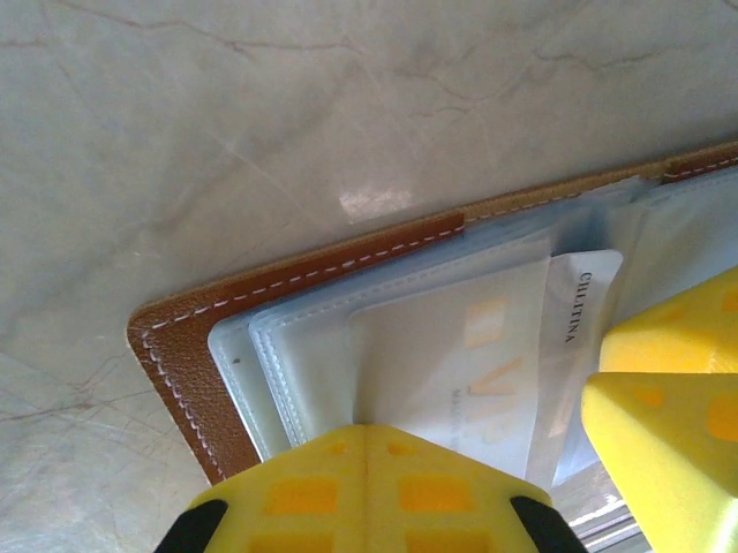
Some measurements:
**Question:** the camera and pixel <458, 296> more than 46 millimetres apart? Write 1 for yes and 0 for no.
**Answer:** 1

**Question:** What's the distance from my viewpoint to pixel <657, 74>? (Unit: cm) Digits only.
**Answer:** 7.9

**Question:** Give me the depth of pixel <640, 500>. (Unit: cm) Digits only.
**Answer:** 8.1

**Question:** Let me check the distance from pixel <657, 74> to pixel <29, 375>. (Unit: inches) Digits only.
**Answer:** 4.6

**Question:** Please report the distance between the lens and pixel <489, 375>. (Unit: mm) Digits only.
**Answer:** 95

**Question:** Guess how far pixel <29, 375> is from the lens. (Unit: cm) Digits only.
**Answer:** 7.0

